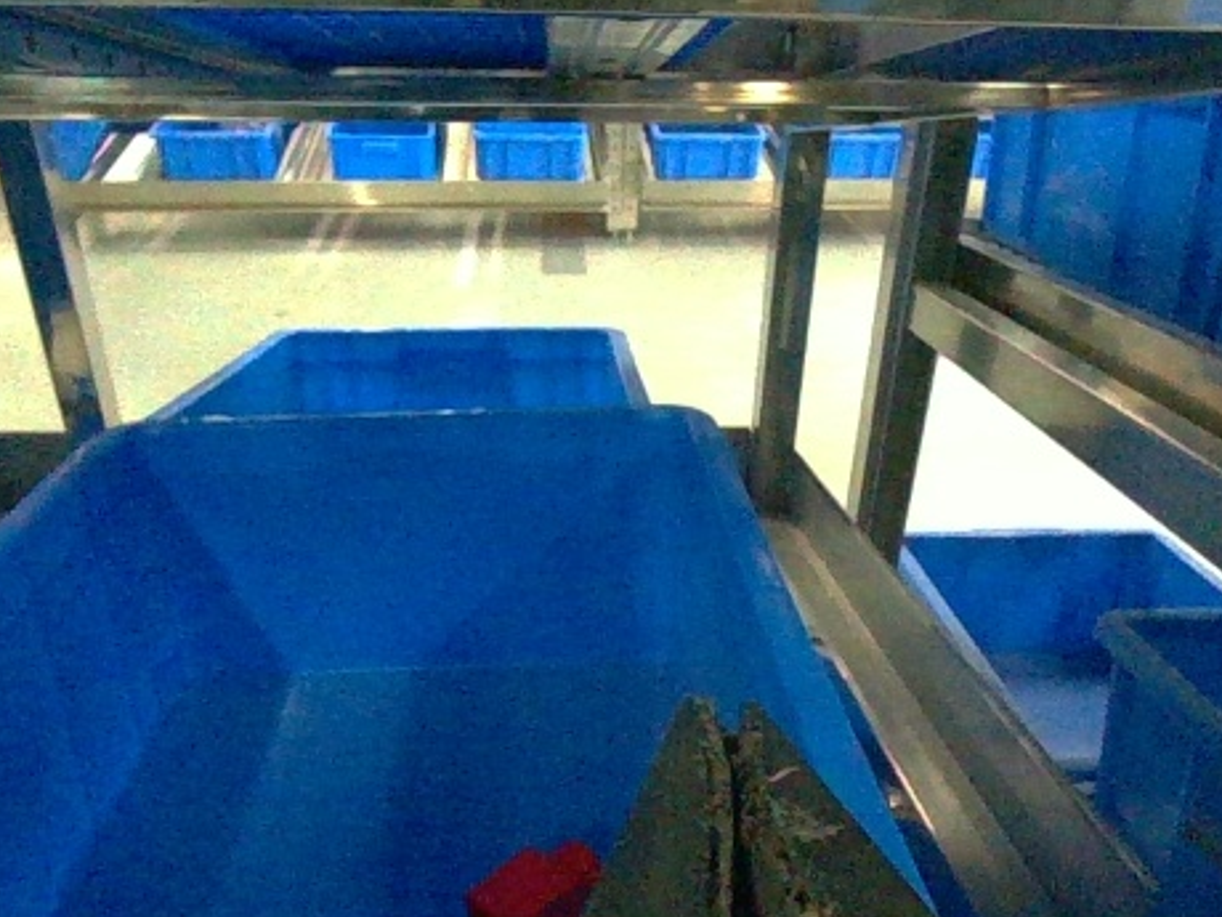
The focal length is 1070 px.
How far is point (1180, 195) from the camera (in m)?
0.680
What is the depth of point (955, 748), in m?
0.650
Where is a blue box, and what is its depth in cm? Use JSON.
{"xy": [325, 370], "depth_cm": 102.9}
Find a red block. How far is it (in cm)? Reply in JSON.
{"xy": [527, 910], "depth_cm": 43.7}
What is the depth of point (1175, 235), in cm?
68.5
